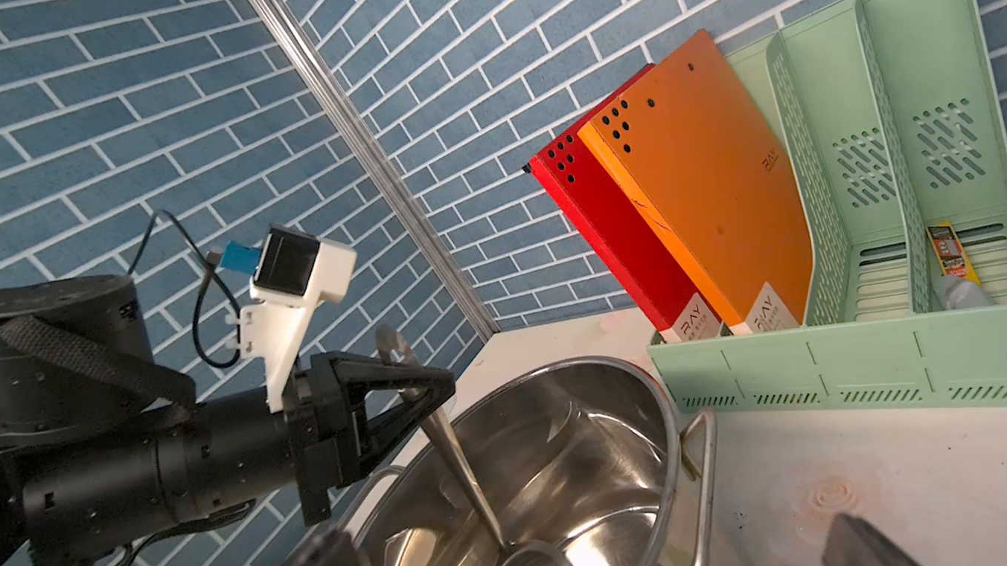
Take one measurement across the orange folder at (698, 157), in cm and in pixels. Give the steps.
Actual span ≈ 26.6 cm
Endpoints: (639, 80), (807, 299)
Span in the image = √((807 - 639)² + (299 - 80)²) = 276 px
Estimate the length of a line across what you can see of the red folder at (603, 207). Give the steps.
Actual span ≈ 22.7 cm
Endpoints: (562, 133), (679, 340)
Span in the image = √((679 - 562)² + (340 - 133)²) = 238 px
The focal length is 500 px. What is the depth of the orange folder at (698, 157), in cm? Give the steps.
Distance from the camera = focal length · actual span / span in the image = 500 · 26.6 / 276 = 48.2 cm
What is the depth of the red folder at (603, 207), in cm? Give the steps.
Distance from the camera = focal length · actual span / span in the image = 500 · 22.7 / 238 = 47.7 cm
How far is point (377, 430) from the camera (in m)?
0.318
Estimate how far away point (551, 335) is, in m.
0.891
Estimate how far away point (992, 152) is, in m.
0.489
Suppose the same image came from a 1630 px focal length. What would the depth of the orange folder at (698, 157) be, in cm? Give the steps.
Distance from the camera = focal length · actual span / span in the image = 1630 · 26.6 / 276 = 157.1 cm
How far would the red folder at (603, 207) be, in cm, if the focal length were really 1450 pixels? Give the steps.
Distance from the camera = focal length · actual span / span in the image = 1450 · 22.7 / 238 = 138.3 cm
